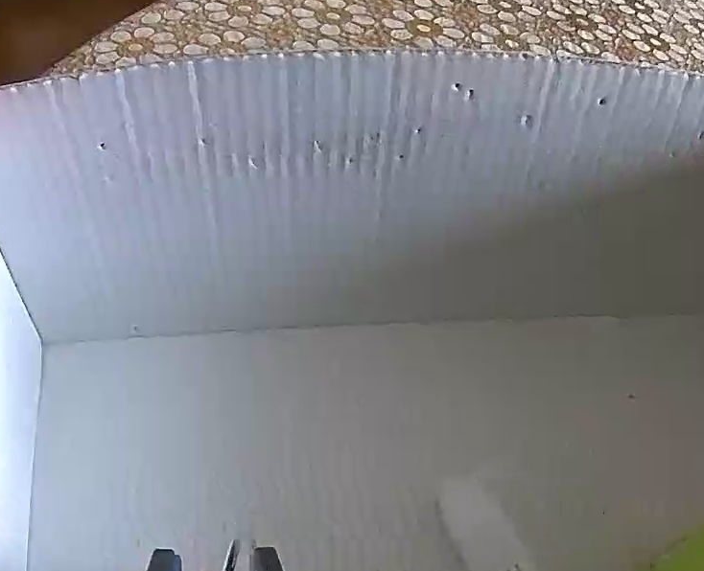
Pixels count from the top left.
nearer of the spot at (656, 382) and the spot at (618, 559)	The spot at (618, 559)
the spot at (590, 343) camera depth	25 cm
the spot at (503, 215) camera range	22 cm
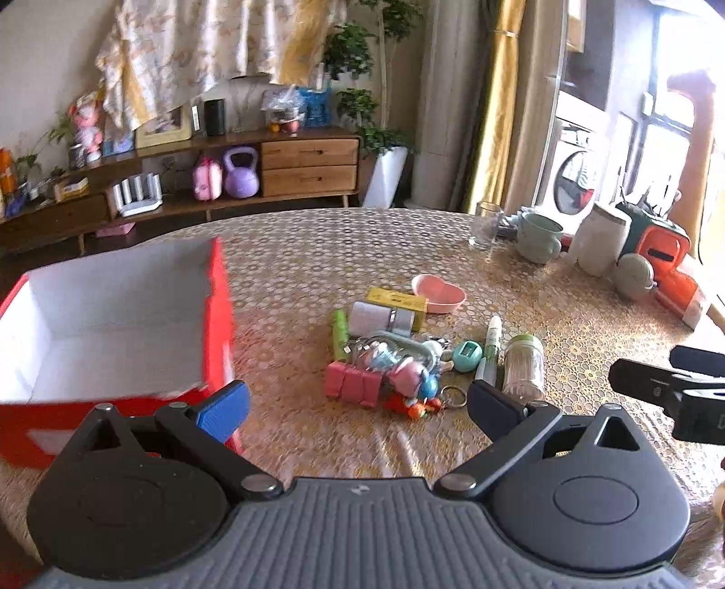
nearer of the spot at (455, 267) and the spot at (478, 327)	The spot at (478, 327)
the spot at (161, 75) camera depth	127 cm
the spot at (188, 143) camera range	148 cm
